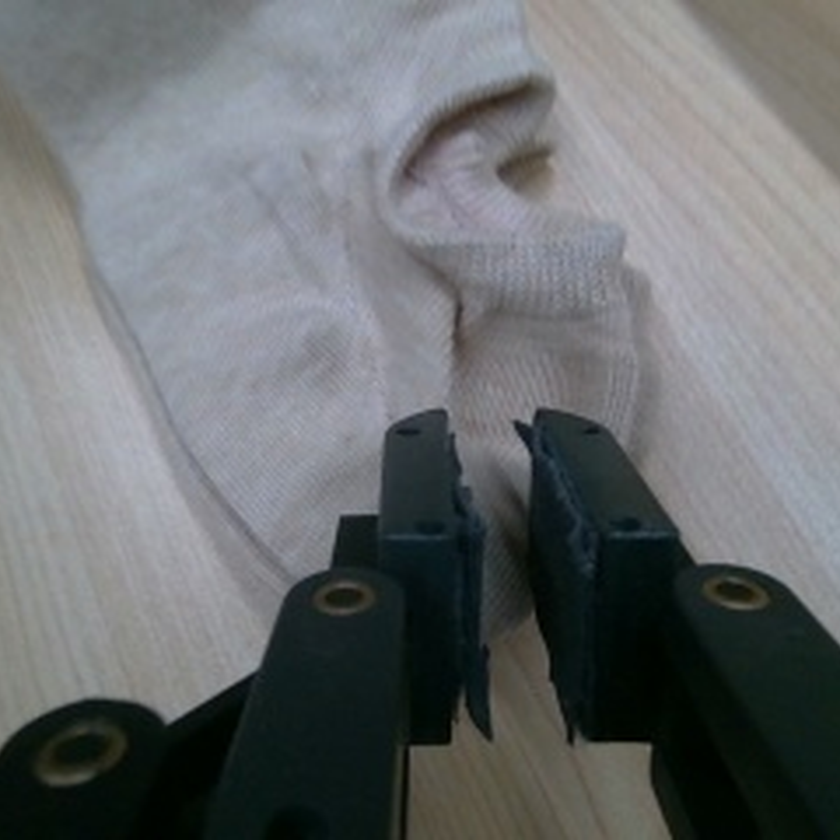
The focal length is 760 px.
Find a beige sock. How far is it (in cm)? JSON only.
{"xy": [351, 288], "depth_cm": 12.1}
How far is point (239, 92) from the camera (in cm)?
14.2
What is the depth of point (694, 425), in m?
0.12
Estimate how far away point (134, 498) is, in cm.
12.7
